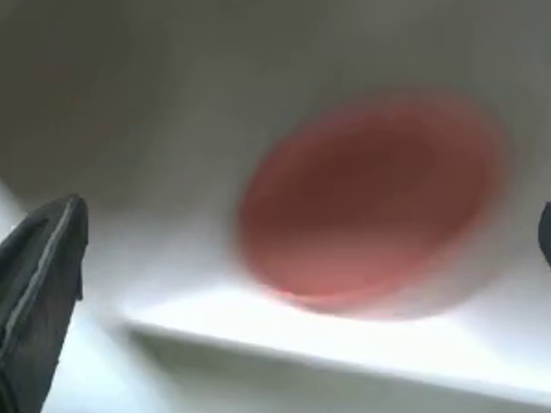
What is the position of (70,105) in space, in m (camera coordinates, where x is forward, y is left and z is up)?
(0.596, 0.204, 0.099)

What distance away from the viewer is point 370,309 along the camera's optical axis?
1.146 ft

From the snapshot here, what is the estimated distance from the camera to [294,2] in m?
0.64

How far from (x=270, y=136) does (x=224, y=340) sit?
19.4cm

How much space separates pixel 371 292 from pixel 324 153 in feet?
0.34

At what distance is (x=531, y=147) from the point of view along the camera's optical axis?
42.5 cm

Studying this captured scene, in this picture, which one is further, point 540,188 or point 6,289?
point 540,188

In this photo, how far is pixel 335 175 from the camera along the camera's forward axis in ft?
1.28

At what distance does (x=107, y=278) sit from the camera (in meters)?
0.43

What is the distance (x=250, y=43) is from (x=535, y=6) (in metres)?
0.27

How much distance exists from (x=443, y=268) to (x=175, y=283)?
0.18 metres

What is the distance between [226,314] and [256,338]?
1.12 inches

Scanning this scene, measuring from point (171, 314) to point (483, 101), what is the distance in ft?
0.95

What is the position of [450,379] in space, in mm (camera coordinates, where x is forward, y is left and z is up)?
(313, -93, -92)

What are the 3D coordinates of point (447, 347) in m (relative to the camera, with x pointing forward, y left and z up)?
(0.326, -0.094, -0.078)

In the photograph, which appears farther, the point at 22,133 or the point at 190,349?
the point at 22,133

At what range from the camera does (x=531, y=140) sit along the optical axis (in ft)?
1.42

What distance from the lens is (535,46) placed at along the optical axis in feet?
1.66

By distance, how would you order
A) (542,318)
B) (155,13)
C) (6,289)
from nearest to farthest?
(6,289), (542,318), (155,13)

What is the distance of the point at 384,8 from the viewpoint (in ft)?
1.96

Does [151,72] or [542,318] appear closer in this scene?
[542,318]

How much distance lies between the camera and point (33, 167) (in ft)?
1.77

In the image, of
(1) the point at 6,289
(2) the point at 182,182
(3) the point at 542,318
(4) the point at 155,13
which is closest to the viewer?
(1) the point at 6,289
